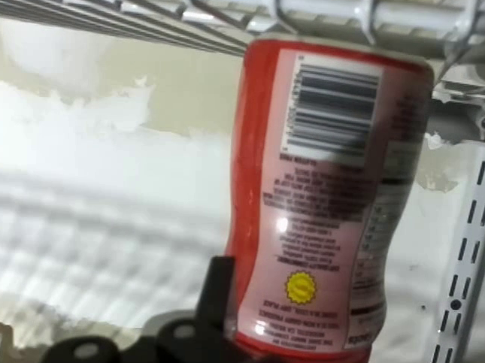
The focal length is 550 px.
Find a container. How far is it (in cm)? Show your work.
Location: (318, 192)
Opposite edges: (231, 202), (395, 229)
Size in pixels = sqrt((395 - 231)^2 + (229 - 202)^2) = 166 px
Real size ≈ 6.0 cm
Depth = focal length * real size / size in pixels = 550 * 6.0 / 166 = 19.9 cm
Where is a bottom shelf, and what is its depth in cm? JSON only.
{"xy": [310, 1], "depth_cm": 14.3}
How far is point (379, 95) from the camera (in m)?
0.175
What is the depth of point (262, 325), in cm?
19.3
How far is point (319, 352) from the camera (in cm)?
19.3
